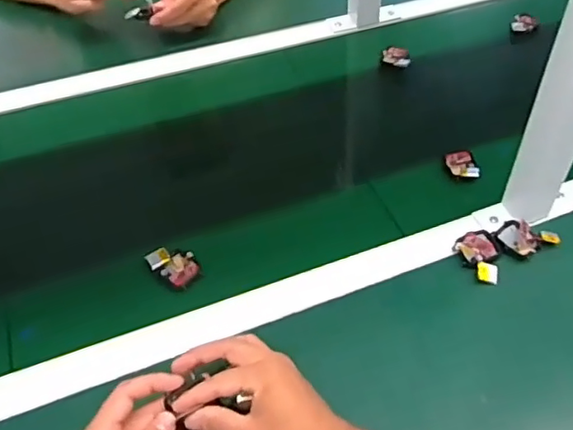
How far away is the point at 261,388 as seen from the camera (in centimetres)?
44.1

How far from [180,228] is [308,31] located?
1.161 ft

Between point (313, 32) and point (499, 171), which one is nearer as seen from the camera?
point (499, 171)

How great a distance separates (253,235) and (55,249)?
319 mm

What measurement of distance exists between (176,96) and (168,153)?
0.086 meters

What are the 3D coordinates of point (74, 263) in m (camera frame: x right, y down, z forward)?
(-0.286, 0.065, 0.815)

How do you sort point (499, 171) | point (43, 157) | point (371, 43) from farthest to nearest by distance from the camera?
point (371, 43) → point (43, 157) → point (499, 171)

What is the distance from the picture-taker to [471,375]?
551 mm

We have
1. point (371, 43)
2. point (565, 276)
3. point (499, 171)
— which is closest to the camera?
point (565, 276)

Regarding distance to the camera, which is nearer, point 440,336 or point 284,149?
point 440,336

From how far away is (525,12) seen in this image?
83.5cm

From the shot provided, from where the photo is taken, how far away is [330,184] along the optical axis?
0.858 metres

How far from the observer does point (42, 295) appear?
1.950ft

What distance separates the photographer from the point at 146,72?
871 millimetres

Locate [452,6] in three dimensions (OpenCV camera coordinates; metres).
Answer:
(0.249, -0.313, 0.826)

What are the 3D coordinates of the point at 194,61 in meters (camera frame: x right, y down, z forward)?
(-0.137, -0.233, 0.874)

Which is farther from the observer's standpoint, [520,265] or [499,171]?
[499,171]

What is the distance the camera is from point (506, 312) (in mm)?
546

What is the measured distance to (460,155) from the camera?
0.678 meters

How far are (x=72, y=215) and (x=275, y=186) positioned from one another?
284mm

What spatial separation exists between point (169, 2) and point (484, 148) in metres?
0.491

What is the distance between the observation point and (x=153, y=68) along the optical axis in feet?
2.873

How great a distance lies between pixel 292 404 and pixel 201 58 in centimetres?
59.4
